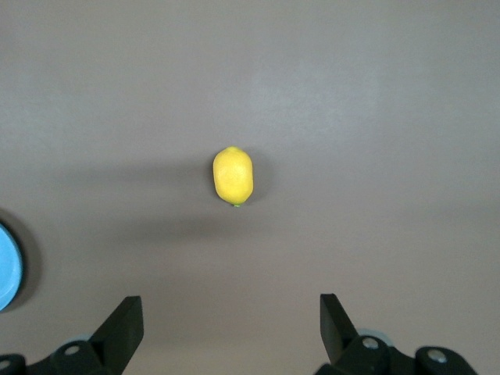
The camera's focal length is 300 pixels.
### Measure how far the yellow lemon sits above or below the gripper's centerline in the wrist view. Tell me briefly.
4.6 cm up in the wrist view.

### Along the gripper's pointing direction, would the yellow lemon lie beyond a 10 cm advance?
yes

